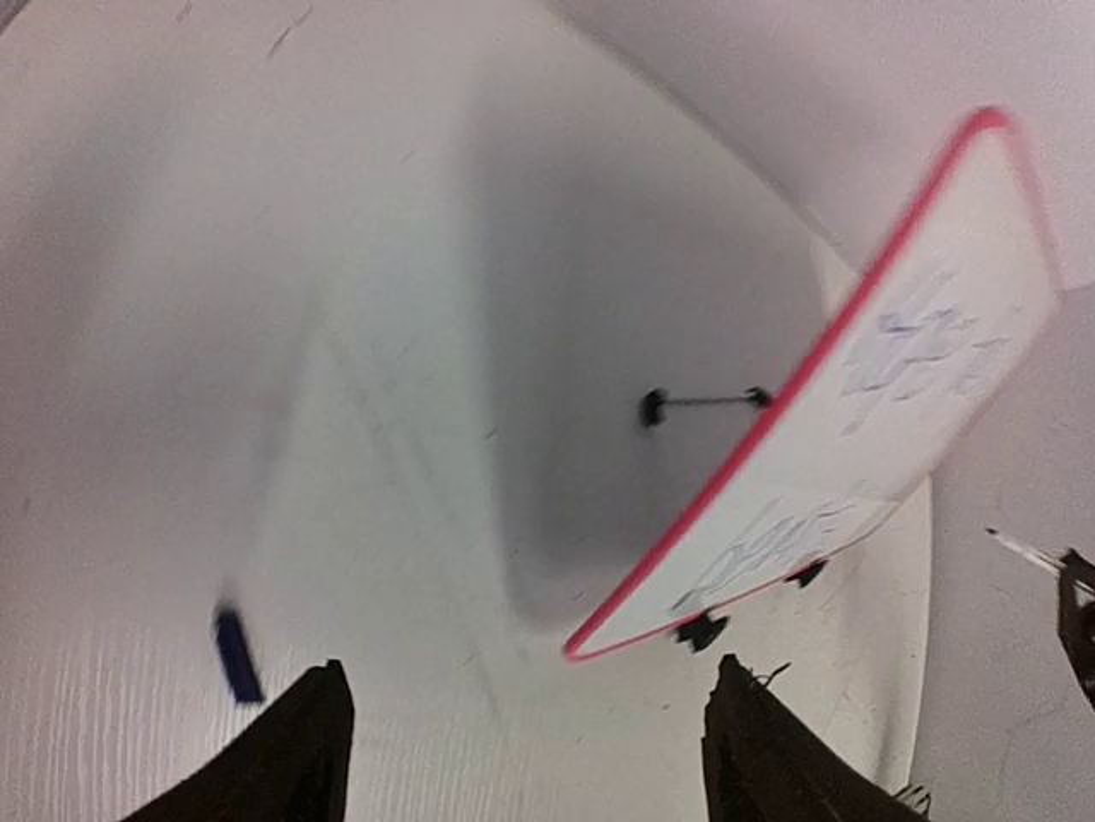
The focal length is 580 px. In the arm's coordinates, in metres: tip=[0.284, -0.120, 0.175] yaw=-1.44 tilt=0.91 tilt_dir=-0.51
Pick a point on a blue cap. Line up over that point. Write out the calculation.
Blue cap: at (236, 655)
Going straight down, the gripper lands at: (287, 597)
Gap right in the image ≈ -0.024 m
Gap up in the image ≈ -0.026 m
Image right, in the arm's axes = (cos(yaw), sin(yaw)) = (cos(-1.44), sin(-1.44)) = (0.130, -0.991)
Image up, in the arm's axes = (-sin(yaw), cos(yaw)) = (0.991, 0.130)
Move = gap right × image right + gap up × image up = -0.024 × (0.130, -0.991) + (-0.026) × (0.991, 0.130) = (-0.029, 0.020) m
Goal = tip + move = (0.284, -0.120) + (-0.029, 0.020) = (0.255, -0.100) m
Distance to move = √((-0.029)² + 0.020²) = 0.035 m
Lined up already (within 0.02 m)? 0.035 ≥ 0.02, so no
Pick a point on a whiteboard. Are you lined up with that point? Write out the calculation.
Whiteboard: at (890, 411)
Going straight down, the gripper lands at: (287, 597)
Gap right in the image ≈ 0.221 m
Gap up in the image ≈ 0.081 m
Image right, in the arm's axes = (cos(yaw), sin(yaw)) = (cos(-1.44), sin(-1.44)) = (0.130, -0.991)
Image up, in the arm's axes = (-sin(yaw), cos(yaw)) = (0.991, 0.130)
Move = gap right × image right + gap up × image up = 0.221 × (0.130, -0.991) + 0.081 × (0.991, 0.130) = (0.109, -0.208) m
Goal = tip + move = (0.284, -0.120) + (0.109, -0.208) = (0.393, -0.328) m
Distance to move = √(0.109² + (-0.208)²) = 0.235 m
Lined up (within 0.02 m)? 0.235 ≥ 0.02, so no
